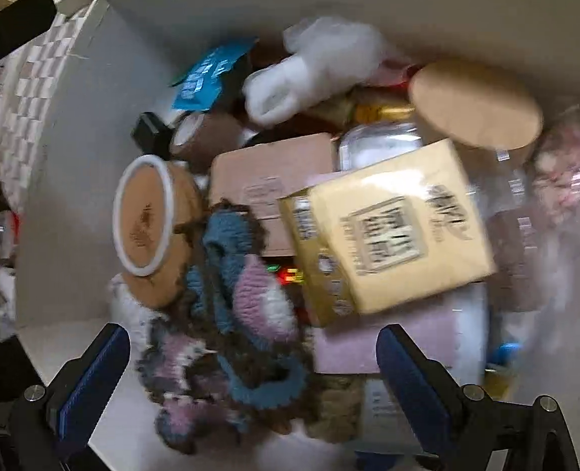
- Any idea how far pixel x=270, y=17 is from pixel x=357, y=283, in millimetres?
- roughly 154 mm
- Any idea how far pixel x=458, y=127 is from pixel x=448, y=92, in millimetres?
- roughly 22 mm
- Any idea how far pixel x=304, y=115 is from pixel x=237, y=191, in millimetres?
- roughly 61 mm
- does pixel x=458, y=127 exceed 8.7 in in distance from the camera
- no
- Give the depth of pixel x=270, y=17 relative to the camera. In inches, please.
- roughly 5.9 in
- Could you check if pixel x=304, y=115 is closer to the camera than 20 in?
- yes
